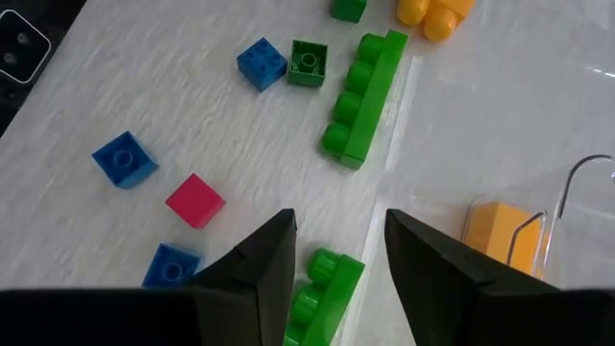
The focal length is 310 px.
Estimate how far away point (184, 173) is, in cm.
26.3
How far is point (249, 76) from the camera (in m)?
0.28
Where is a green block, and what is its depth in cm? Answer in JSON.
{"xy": [359, 105], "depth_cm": 27.1}
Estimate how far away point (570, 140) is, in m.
0.32
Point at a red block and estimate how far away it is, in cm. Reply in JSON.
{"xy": [195, 201], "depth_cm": 23.0}
